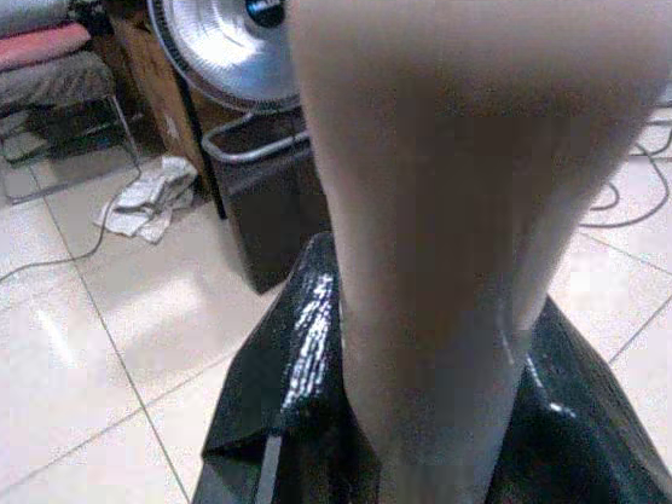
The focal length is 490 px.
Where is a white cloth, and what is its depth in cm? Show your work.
Pixel: (142, 210)
Edges: (122, 234), (186, 160)
Apparent size = √((186 - 122)² + (234 - 160)²) = 98 px
True size ≈ 27.4 cm
Depth = focal length × true size / apparent size = 490 × 27.4 / 98 = 137.0 cm
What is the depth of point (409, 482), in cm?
6.1
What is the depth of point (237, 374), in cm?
6.7
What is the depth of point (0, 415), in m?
0.92
